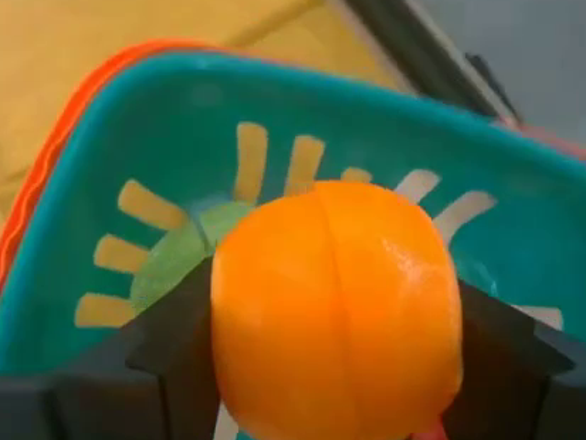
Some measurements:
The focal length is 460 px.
Of the two, the tupperware seen at (568, 226) and the orange fruit seen at (336, 320), which is closest to the camera? Answer in a sentence.

Pretty sure it's the orange fruit.

What's the as-the-crow-flies distance from the tupperware seen at (568, 226) to the orange fruit seen at (336, 320) in centimetres? Answer in a sentence.

They're about 15.8 cm apart.

Relative to the camera, is the point at (217, 345) farther off than the point at (104, 423)? Write 1 for yes and 0 for no.

1

